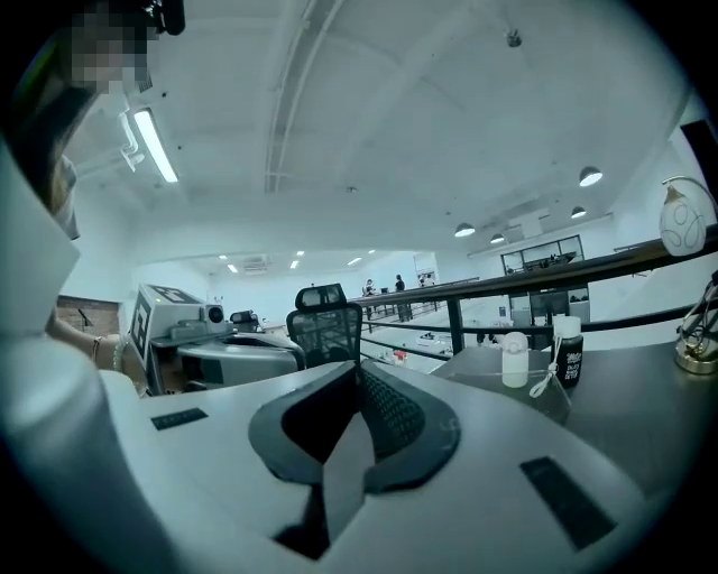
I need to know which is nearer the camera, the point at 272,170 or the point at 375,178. the point at 272,170
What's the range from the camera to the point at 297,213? 10.7 feet
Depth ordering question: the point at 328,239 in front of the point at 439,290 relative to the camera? no
